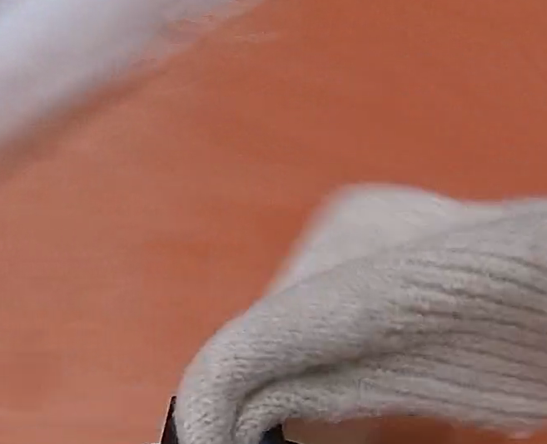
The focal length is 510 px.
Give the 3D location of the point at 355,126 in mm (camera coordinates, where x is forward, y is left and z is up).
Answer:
(382, -62, 73)

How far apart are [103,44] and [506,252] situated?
0.67 metres

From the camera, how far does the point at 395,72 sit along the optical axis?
42.7 centimetres

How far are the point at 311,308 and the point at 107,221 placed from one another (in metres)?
0.33

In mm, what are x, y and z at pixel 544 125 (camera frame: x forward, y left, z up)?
(316, -188, 71)

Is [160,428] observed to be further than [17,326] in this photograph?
No

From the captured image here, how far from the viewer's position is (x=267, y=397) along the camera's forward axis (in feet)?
0.35

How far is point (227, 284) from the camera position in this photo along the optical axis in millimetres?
301

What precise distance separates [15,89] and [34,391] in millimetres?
462

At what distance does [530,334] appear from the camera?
110mm

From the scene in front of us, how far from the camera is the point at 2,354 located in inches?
12.75

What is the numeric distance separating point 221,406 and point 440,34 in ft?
1.50

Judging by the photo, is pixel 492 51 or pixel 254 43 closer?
pixel 492 51

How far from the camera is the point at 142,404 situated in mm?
254

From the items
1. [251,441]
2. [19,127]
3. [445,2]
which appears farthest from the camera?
[19,127]

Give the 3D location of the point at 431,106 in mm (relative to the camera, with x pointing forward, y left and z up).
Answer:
(373, -121, 90)

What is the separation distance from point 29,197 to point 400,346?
0.49m

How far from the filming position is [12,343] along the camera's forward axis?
329 millimetres

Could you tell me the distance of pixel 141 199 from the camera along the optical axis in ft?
1.34

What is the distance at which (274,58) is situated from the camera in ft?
1.74

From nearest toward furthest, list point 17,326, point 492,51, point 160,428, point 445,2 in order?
point 160,428 < point 17,326 < point 492,51 < point 445,2

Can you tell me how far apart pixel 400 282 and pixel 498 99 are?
0.995 feet

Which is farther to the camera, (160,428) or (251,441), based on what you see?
(160,428)
